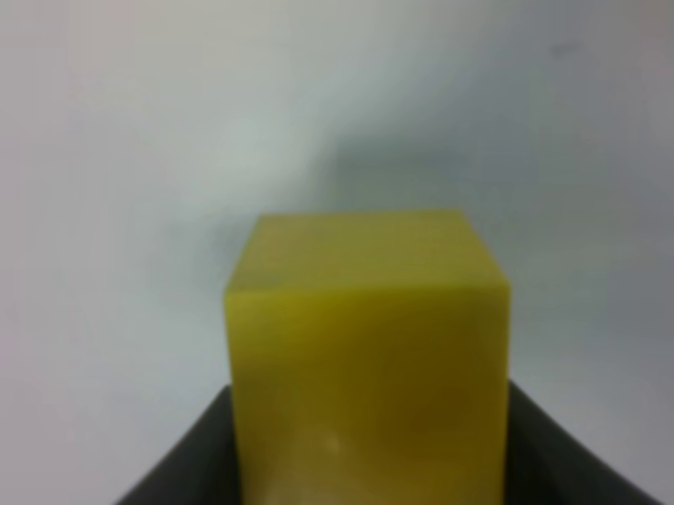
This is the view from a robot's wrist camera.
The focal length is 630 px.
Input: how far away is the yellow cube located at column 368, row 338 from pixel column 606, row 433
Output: 4.8 cm.
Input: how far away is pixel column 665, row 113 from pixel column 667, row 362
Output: 6.2 cm.
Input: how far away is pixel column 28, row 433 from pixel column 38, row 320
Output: 3.5 cm.
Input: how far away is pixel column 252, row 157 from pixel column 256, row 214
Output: 1.4 cm.
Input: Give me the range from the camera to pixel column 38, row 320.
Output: 17.0 cm.
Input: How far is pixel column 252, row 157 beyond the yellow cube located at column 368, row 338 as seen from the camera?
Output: 6.3 cm.
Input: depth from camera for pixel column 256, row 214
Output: 15.9 cm.
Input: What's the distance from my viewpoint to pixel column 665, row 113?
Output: 14.7 cm.
